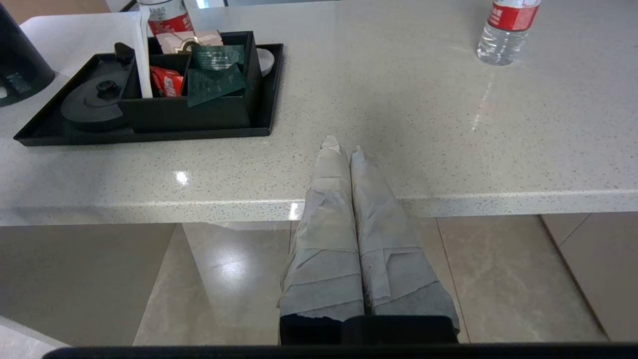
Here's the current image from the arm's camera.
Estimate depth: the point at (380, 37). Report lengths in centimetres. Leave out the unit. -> 54.8
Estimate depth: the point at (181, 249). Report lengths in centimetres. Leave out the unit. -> 126.7
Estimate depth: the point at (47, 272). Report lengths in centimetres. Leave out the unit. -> 75.2
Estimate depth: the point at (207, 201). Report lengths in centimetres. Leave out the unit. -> 33.3
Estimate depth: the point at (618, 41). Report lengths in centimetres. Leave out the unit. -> 50.6
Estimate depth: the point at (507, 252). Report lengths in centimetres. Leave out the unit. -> 114.7
